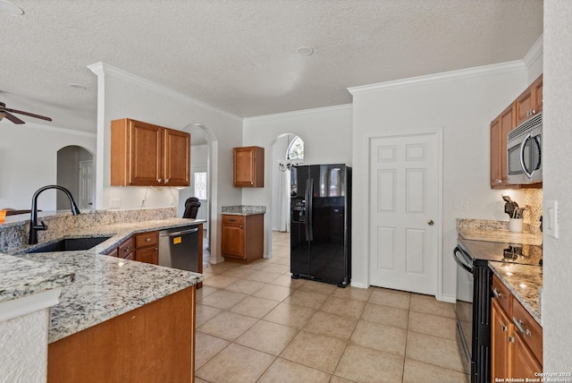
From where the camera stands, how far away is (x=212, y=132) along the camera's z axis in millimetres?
4812

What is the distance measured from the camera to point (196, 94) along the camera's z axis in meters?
4.16

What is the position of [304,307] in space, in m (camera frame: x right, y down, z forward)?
(0.21, 1.30, 3.15)

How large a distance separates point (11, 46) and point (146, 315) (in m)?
3.38

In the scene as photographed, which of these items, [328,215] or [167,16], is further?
[328,215]

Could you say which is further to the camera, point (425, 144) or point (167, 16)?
point (425, 144)

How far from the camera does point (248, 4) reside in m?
2.13

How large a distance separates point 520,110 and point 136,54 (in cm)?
358

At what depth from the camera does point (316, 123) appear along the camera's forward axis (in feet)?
15.9

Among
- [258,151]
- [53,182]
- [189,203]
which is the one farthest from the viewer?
[53,182]

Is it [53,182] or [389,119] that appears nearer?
[389,119]

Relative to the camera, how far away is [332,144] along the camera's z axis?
468 cm

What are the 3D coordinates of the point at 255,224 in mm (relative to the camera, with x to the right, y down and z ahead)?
(-554, 586, 5051)

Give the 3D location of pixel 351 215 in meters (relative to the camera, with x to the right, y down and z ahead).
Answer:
(0.89, 0.32, 3.82)

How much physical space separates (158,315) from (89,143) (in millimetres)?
7571

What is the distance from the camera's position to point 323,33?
2516 millimetres

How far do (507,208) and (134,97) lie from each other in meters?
4.45

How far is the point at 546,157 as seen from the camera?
0.94 meters

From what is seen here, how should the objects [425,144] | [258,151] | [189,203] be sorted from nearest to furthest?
1. [425,144]
2. [189,203]
3. [258,151]

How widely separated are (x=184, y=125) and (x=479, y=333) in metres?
4.16

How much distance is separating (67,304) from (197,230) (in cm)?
274

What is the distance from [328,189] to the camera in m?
3.88

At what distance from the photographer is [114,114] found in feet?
10.8
